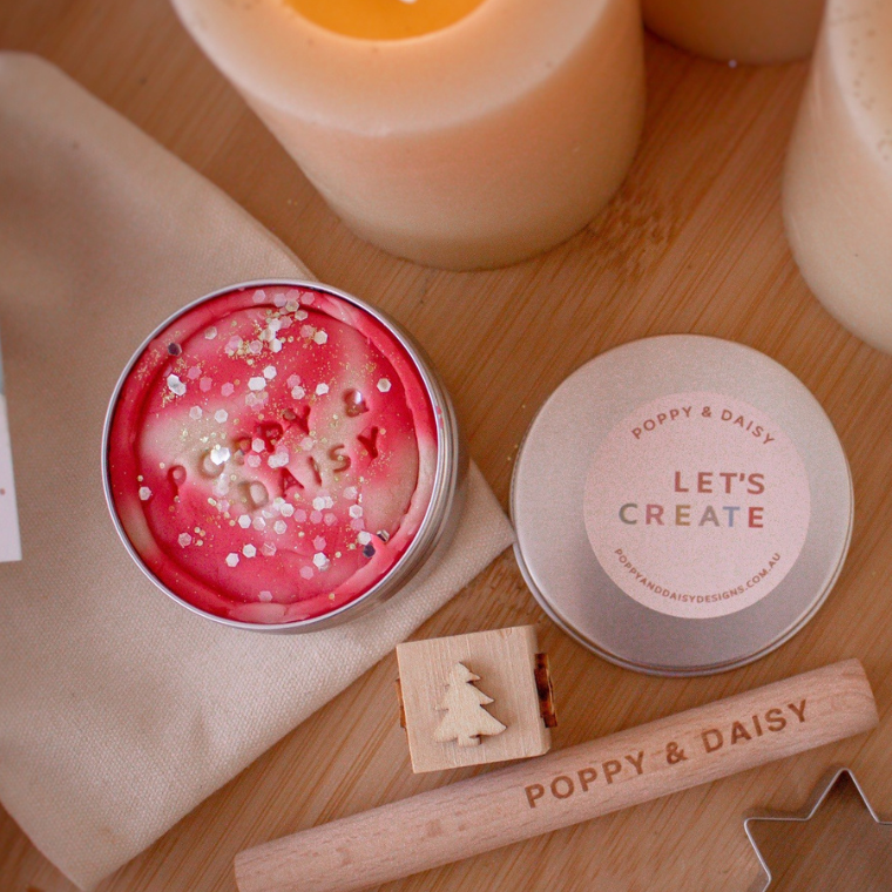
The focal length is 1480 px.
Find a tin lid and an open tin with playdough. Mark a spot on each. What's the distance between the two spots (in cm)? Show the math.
Tin lid: pixel (680, 505), depth ≈ 34.6 cm
Open tin with playdough: pixel (281, 455), depth ≈ 33.9 cm
Gap in the image plane ≈ 9.3 cm
Depth gap = 34.6 - 33.9 = 0.7 cm
Distance = sqrt(gap in the image plane^2 + depth gap^2) = sqrt(9.3^2 + 0.7^2) = 9.3 cm
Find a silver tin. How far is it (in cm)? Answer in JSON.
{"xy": [434, 512], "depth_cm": 33.2}
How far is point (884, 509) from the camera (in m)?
0.35
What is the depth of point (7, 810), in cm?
35.3
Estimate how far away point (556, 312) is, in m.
0.36
